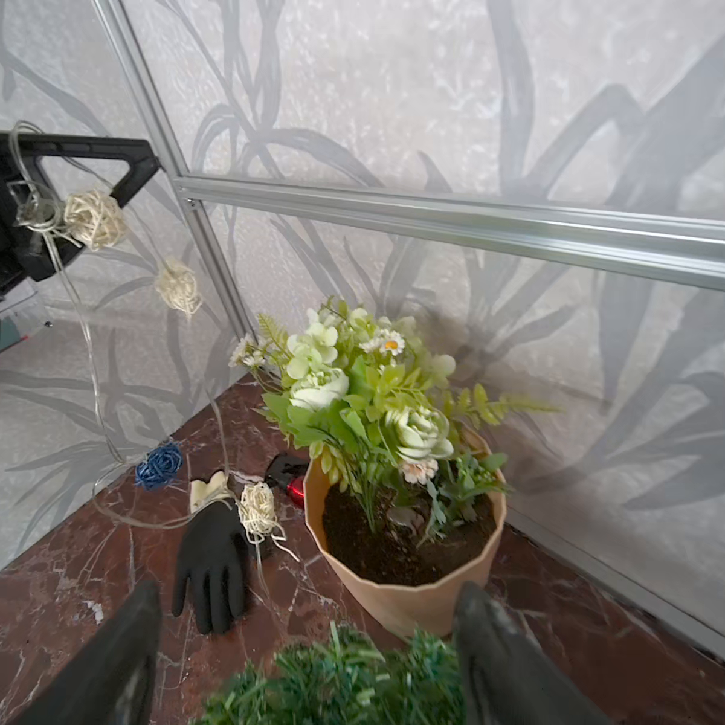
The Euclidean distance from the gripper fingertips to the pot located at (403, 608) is 32.8 centimetres.
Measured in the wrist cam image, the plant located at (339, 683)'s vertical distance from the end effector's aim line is 13.6 centimetres down.
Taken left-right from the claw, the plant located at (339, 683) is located 1.7 centimetres to the right.
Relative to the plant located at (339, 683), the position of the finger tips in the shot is higher.
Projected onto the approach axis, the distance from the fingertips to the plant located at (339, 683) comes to 5.3 centimetres.
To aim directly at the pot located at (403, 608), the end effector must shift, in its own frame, down.
